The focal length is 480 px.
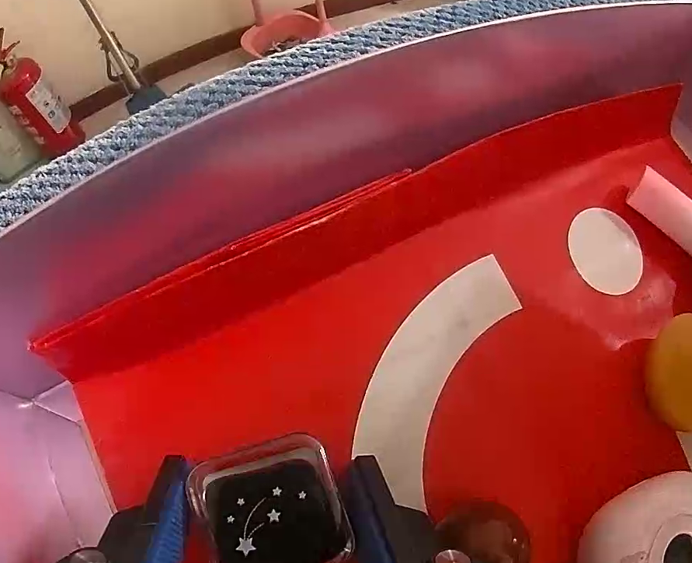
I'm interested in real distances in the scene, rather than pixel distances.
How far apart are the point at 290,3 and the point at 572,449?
1367mm

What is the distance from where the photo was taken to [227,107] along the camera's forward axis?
88 millimetres

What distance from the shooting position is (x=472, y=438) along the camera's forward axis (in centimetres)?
12.7

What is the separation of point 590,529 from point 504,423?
4.1 centimetres

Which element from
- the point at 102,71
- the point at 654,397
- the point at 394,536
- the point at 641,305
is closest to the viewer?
the point at 394,536

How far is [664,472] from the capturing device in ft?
0.400

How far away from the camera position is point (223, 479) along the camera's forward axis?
99 millimetres

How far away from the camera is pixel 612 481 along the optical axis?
0.121 metres

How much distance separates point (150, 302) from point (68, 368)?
3.5 cm

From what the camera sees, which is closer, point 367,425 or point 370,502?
point 370,502

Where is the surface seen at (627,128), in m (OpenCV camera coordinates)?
(0.114, -0.063, 0.161)

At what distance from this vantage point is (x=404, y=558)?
7.5 cm

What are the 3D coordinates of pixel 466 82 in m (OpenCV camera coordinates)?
(0.032, -0.052, 0.115)

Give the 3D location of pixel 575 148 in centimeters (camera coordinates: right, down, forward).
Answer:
(8.4, -5.0, 15.6)

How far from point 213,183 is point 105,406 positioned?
2.99 inches

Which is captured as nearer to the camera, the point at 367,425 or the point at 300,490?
the point at 300,490

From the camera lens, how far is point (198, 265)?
11.7cm

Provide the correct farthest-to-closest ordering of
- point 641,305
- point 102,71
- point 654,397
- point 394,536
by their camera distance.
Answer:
point 102,71
point 641,305
point 654,397
point 394,536

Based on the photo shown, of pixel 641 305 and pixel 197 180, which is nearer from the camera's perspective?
pixel 197 180

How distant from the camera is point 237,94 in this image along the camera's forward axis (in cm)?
9.3

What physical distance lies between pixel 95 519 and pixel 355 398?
8.4 centimetres

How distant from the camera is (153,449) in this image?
122 mm

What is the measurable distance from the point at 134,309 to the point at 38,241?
0.114 ft
